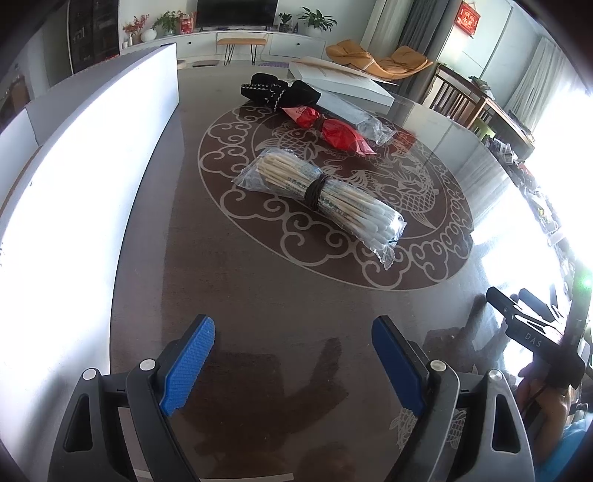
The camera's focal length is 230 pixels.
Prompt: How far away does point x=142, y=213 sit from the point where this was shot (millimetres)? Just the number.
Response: 160

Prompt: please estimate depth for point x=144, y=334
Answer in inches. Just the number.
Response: 4.7

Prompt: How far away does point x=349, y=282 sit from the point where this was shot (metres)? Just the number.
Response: 0.164

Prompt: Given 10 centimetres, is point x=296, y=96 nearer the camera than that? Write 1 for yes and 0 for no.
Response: 0

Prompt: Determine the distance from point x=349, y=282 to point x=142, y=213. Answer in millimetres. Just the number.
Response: 176

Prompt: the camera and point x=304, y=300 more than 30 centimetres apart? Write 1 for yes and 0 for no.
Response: 0

